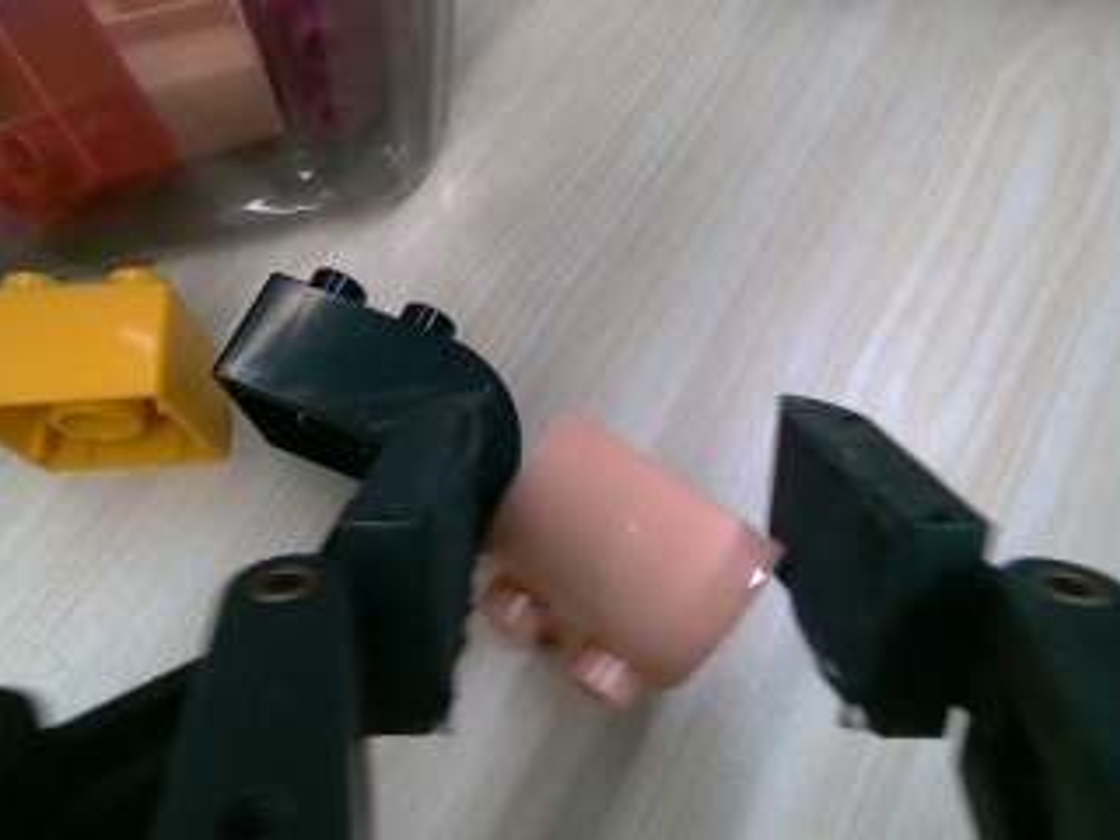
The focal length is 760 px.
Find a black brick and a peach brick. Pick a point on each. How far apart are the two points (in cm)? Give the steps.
Black brick: at (344, 376), depth: about 11.4 cm
Peach brick: at (628, 558), depth: about 9.3 cm
Gap across the image: about 4.7 cm
Depth gap = 11.4 - 9.3 = 2.1 cm
Distance = sqrt(gap across the image^2 + depth gap^2) = sqrt(4.7^2 + 2.1^2) = 5.1 cm
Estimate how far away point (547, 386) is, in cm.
14.9
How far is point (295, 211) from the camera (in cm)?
14.9
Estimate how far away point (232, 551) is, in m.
0.133
